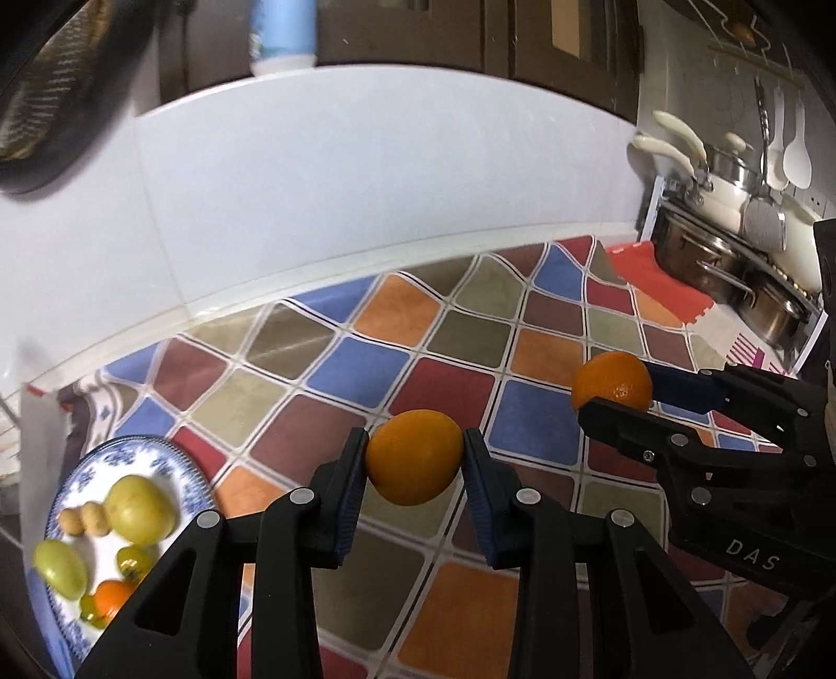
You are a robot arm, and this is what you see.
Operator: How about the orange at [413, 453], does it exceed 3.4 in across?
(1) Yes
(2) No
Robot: 2
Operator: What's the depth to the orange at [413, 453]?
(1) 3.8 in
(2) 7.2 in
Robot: 1
